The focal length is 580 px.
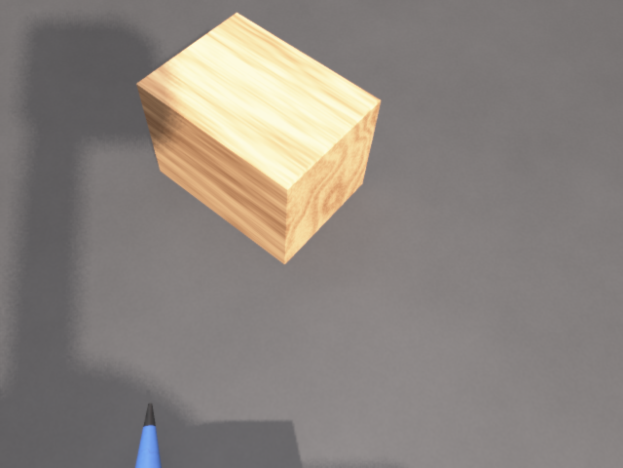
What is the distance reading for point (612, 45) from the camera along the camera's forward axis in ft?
0.663

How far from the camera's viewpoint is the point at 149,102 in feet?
0.448

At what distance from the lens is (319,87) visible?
0.136 metres

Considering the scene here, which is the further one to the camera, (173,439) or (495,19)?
(495,19)

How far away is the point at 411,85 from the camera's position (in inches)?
7.34

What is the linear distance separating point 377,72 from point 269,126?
7.3cm

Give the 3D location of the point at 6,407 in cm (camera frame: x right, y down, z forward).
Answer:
(-6.7, 3.8, 12.8)

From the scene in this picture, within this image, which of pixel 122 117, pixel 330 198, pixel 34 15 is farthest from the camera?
pixel 34 15

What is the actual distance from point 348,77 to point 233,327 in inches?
3.61

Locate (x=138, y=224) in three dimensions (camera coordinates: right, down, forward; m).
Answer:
(-0.046, -0.002, 0.154)

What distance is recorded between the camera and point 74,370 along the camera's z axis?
13.3cm

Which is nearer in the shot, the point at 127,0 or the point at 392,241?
the point at 392,241

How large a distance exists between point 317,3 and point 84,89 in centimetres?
8.6

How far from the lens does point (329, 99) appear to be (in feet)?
0.441

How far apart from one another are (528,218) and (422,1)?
3.72 inches

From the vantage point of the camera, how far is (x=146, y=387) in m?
0.132

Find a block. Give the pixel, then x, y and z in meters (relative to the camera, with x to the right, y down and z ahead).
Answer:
(259, 133), at (-0.012, -0.022, 0.128)

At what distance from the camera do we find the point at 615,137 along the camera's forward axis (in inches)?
7.07
